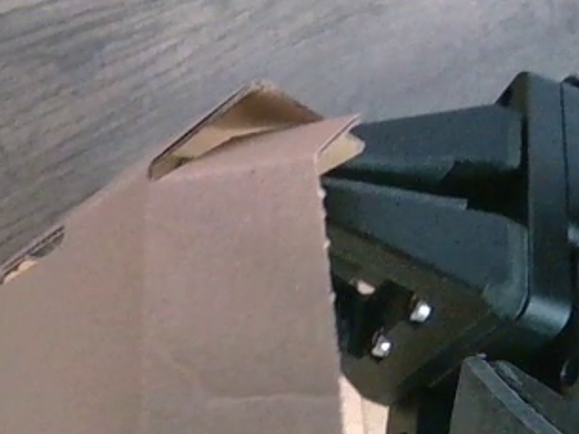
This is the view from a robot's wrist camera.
i need the depth for the surface at 549,35
In mm, please. Don't use digits.
Four hundred fifty-eight millimetres.
please estimate depth for the surface at 6,273
In mm, please. Don't use digits.
One hundred ninety-eight millimetres.
Estimate depth: the surface at 566,67. In mm, please. Don't use digits.
Four hundred sixty-three millimetres.
Find the distance between the surface at 439,88 and the camera. In mm, please. Don't use digits.
Three hundred eighty-six millimetres.
Need depth of the surface at 137,141 from the camera. In mm, please. Don't use digits.
Two hundred seventy-two millimetres.
Tell me which of the surface at 179,50 and the surface at 23,306 sits nearer to the lens.
The surface at 23,306.
